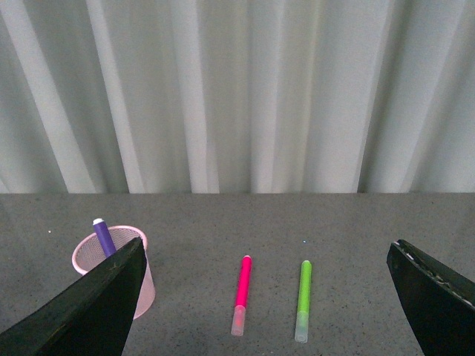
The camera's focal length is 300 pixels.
The gap from the gripper tips to the pink pen at column 241, row 294 is around 34 centimeters.
The gap from the gripper tips to the pink cup at column 145, row 295 is around 35 centimeters.
